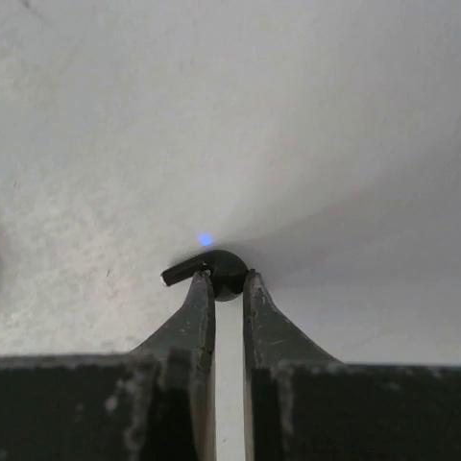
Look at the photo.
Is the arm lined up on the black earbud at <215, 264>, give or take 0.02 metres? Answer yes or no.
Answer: Yes
